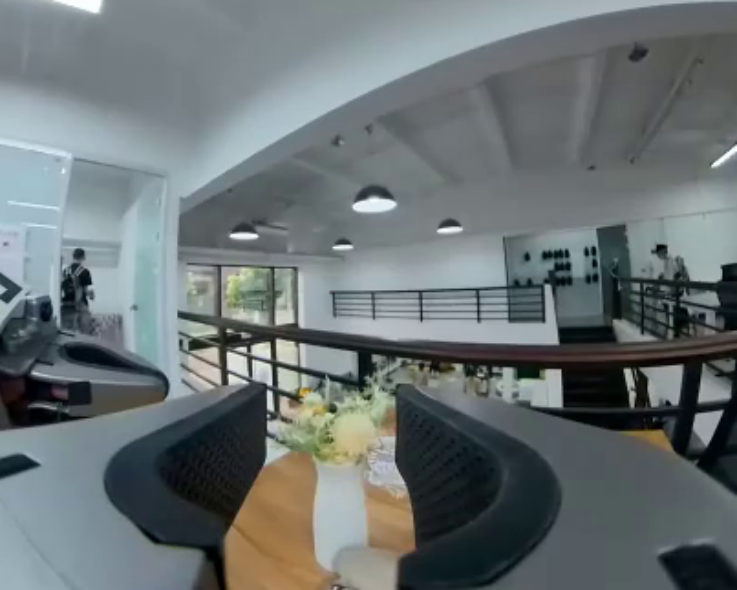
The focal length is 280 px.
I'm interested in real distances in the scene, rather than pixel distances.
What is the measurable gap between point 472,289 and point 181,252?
7.030m

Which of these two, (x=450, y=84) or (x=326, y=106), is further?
(x=326, y=106)

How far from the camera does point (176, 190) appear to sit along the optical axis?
2351mm

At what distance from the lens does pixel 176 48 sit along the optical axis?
1.753 m

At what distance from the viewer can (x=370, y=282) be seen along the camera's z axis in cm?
874.7

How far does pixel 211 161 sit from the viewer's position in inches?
83.64

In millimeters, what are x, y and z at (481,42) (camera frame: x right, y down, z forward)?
(529, -1056, 873)

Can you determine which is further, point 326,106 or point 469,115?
point 469,115

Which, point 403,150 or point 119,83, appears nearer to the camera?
point 119,83

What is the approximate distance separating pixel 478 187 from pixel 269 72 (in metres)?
5.888

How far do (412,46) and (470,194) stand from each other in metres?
5.981

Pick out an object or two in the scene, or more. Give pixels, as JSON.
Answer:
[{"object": "case", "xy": [373, 572]}]

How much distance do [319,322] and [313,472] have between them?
28.391 feet

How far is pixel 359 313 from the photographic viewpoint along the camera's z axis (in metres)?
8.973

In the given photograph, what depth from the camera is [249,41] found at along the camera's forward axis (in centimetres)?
181.5

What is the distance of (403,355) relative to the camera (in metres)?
1.269

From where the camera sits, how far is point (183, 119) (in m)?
2.315

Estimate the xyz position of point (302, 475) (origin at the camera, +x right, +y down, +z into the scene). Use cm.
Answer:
(-16.4, 49.3, 68.9)
